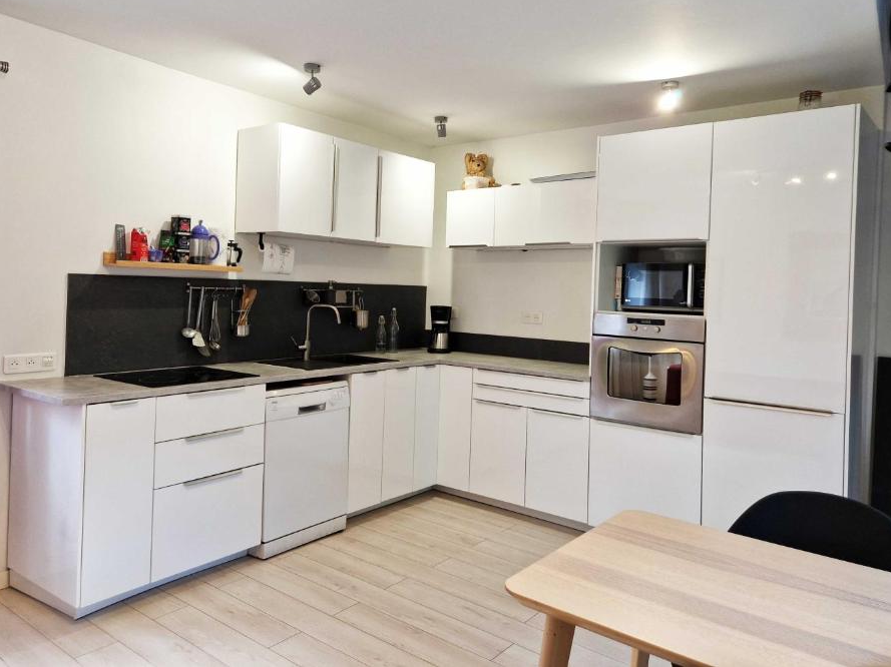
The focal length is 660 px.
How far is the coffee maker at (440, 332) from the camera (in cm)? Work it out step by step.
Edges: (441, 305), (439, 353)
Physical span ≈ 35.7 cm
Span in pixels = √((441 − 439)² + (353 − 305)²) = 48 px
Depth = focal length × physical span / span in pixels = 660 × 35.7 / 48 = 490.9 cm
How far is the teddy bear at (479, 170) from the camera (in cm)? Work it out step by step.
Edges: (479, 152), (479, 188)
Physical span ≈ 25.7 cm
Span in pixels = 188 − 152 = 36 px
Depth = focal length × physical span / span in pixels = 660 × 25.7 / 36 = 471.2 cm
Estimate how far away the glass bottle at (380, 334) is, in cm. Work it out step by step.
Edges: (381, 314), (381, 351)
Physical span ≈ 27.1 cm
Span in pixels = 351 − 314 = 37 px
Depth = focal length × physical span / span in pixels = 660 × 27.1 / 37 = 483.4 cm
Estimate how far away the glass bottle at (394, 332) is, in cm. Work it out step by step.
Edges: (394, 307), (394, 351)
Physical span ≈ 31.8 cm
Span in pixels = 351 − 307 = 44 px
Depth = focal length × physical span / span in pixels = 660 × 31.8 / 44 = 477.0 cm
